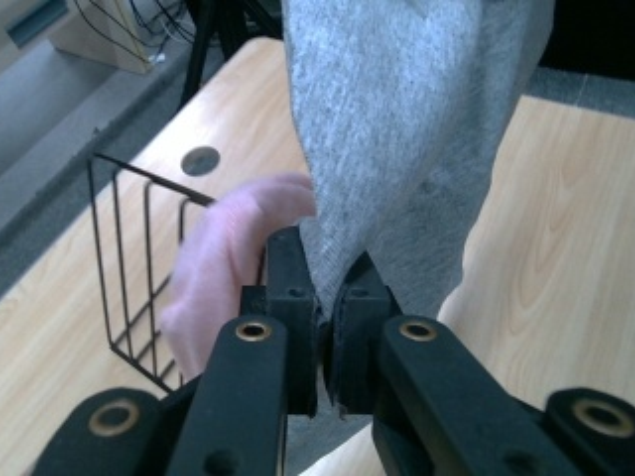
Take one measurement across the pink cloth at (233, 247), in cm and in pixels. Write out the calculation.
True size ≈ 12.2 cm
Opposite edges: (167, 341), (287, 173)
Size in pixels = √((287 − 167)² + (341 − 173)²) = 206 px
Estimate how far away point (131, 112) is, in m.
1.554
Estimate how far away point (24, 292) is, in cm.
46.7
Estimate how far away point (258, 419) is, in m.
0.053
